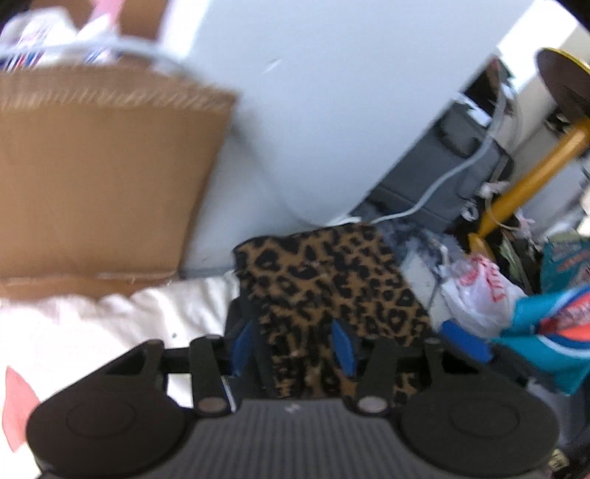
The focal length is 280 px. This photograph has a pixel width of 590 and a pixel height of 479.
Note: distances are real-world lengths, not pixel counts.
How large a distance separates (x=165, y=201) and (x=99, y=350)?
145mm

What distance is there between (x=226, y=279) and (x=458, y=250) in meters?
0.67

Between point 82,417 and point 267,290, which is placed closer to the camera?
point 82,417

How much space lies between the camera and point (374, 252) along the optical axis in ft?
1.06

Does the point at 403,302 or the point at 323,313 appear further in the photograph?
the point at 403,302

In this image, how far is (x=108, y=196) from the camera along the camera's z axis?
5.64 inches

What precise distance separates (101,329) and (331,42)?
0.29m

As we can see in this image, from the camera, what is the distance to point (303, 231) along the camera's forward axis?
11.65 inches

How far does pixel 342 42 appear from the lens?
0.457 feet

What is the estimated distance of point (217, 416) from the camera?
56 mm

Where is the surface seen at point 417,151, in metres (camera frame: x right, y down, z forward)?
(0.272, -0.241, 0.516)

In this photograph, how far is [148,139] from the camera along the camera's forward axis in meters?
0.11

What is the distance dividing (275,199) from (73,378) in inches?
10.11

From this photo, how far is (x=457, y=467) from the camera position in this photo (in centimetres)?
3.4

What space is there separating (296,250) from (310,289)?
1.86 inches

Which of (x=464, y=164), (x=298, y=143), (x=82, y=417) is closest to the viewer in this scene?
(x=82, y=417)

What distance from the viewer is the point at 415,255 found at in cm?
53.4

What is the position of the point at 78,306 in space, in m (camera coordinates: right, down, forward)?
(-0.197, 0.041, 0.193)

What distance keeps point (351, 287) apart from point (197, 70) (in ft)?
0.78

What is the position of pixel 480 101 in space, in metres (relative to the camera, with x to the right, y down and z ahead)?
(0.437, -0.374, 0.438)

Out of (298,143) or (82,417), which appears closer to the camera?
(82,417)

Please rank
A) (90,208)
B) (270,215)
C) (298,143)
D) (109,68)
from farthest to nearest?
(270,215)
(298,143)
(90,208)
(109,68)

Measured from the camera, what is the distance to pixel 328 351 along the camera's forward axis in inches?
8.78
